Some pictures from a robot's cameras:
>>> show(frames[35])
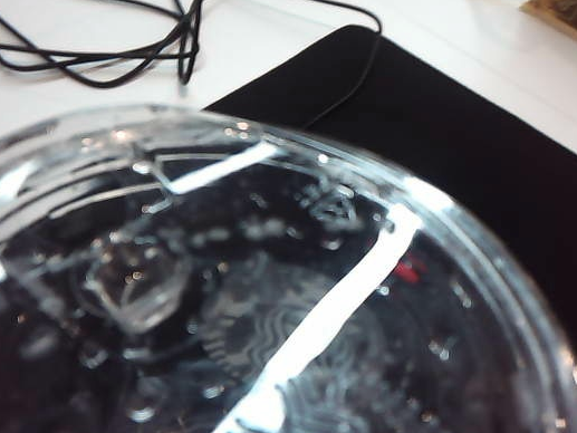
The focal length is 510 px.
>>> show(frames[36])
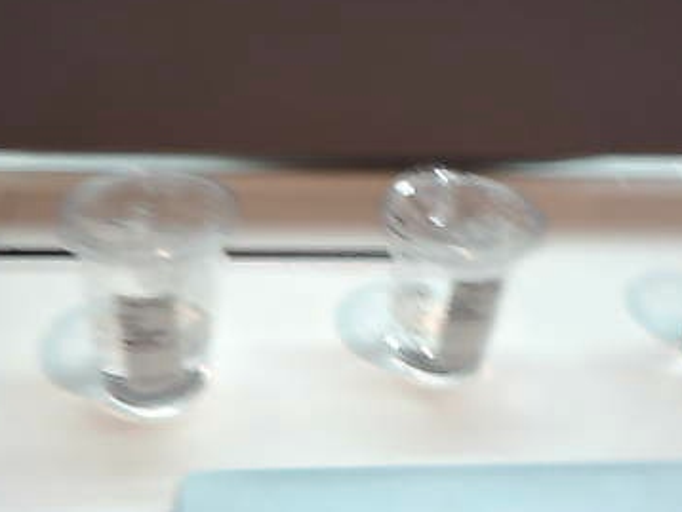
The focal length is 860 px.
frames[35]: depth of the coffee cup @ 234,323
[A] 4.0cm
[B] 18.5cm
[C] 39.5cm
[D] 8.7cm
B
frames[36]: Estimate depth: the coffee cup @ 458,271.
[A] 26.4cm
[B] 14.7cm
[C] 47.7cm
C
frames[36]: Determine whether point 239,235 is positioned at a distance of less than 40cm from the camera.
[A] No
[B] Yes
A
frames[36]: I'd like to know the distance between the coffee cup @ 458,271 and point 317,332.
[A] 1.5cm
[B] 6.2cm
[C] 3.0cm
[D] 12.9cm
D
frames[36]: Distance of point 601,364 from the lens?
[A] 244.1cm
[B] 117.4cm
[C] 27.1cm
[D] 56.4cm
D
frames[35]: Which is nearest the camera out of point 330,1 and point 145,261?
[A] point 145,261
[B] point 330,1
A
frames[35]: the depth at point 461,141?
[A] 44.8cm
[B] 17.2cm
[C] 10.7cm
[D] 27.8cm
D
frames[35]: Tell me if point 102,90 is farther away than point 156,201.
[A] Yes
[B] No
A
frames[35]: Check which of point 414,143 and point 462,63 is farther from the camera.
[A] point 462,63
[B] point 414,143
A
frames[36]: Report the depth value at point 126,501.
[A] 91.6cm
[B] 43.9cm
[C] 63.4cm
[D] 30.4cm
B
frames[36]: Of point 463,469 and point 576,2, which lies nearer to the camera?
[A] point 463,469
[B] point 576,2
A
